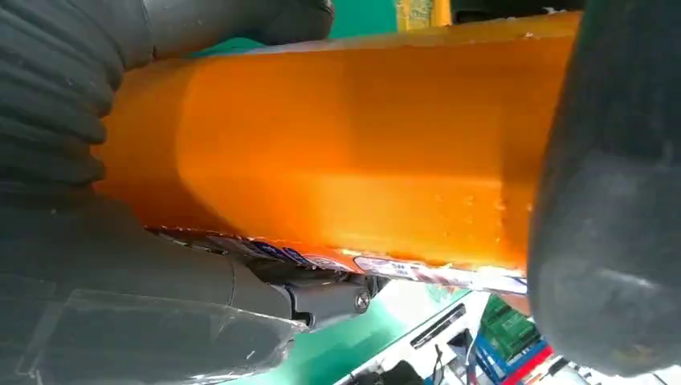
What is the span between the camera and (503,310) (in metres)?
2.56

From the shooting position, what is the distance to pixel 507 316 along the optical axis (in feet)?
8.33
